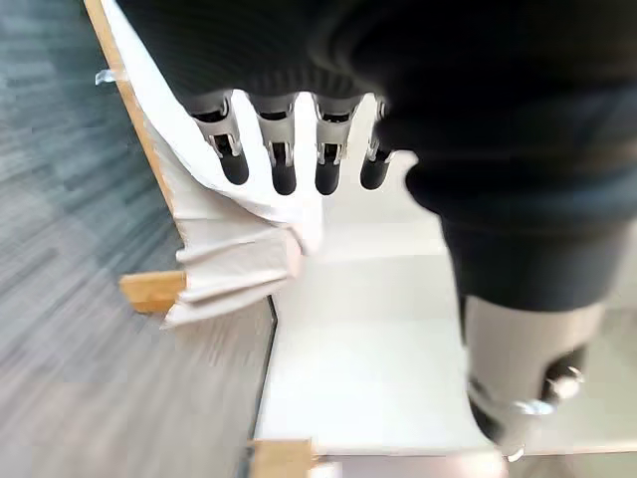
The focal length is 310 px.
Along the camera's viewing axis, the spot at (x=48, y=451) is 70 centimetres out.
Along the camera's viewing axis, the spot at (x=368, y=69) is 6 centimetres out.
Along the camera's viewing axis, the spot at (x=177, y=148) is 64 centimetres out.
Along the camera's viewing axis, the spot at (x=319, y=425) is 184 centimetres out.
